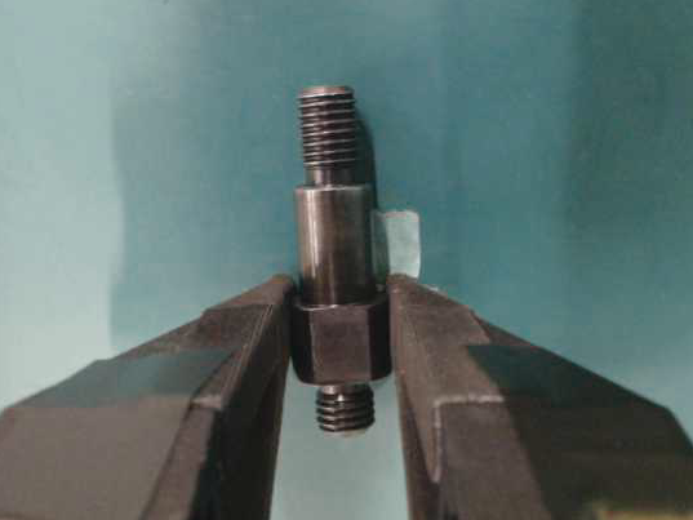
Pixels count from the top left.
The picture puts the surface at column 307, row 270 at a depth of seven inches.
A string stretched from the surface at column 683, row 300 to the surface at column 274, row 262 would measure three inches.
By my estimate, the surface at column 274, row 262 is seven inches from the camera.
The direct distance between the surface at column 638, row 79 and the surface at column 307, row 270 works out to three inches.
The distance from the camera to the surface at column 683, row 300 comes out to seven inches.
